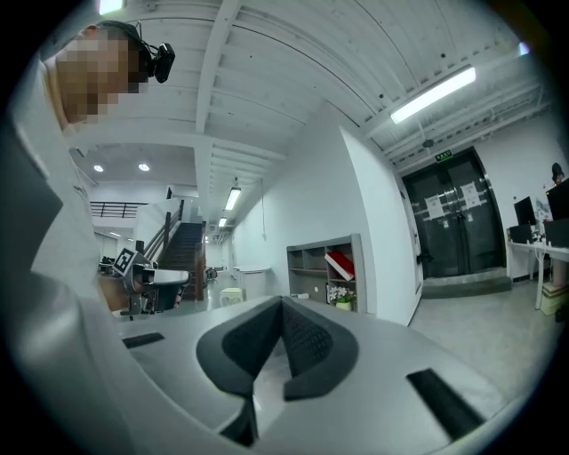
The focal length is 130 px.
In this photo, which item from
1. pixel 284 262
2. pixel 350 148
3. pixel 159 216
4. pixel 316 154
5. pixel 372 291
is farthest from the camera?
pixel 159 216

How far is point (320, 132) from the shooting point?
151.3cm

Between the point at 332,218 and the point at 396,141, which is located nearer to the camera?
the point at 332,218

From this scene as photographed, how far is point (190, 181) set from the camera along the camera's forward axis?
21.275 ft

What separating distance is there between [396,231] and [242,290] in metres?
2.506

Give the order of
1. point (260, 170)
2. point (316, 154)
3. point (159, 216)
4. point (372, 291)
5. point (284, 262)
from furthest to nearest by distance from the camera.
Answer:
point (159, 216), point (260, 170), point (284, 262), point (316, 154), point (372, 291)

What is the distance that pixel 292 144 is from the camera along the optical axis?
6.933 ft

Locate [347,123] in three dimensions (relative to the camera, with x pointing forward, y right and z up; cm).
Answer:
(146.3, 89.9, 145.2)

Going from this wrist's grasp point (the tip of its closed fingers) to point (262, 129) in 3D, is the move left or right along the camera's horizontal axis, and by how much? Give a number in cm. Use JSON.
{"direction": "left", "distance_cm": 29.7}

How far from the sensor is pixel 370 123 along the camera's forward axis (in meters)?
1.603

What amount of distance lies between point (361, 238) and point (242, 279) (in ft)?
6.176

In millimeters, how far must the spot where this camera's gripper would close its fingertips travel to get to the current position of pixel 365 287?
1192

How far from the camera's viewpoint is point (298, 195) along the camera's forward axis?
75.67 inches

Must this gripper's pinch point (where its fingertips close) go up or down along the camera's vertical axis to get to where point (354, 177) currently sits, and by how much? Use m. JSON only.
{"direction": "up", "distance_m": 0.549}

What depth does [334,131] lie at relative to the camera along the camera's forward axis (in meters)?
1.317

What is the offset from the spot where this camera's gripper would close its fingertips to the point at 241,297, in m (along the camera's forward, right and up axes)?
(1.993, -0.683, -1.109)

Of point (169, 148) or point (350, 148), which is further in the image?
point (169, 148)

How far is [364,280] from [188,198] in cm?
959.7

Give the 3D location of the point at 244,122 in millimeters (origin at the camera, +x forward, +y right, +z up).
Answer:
(1657, -551, 1602)

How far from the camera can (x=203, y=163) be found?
2051 mm

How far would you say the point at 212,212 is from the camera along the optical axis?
5027mm

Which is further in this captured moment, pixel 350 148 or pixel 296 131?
pixel 296 131

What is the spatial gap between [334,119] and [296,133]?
82.3 centimetres

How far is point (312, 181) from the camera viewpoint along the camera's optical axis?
1.660 metres

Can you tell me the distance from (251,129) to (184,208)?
7636 mm

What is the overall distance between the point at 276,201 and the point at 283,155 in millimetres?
842

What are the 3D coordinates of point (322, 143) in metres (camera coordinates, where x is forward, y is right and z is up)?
(1.497, 0.512, 1.090)
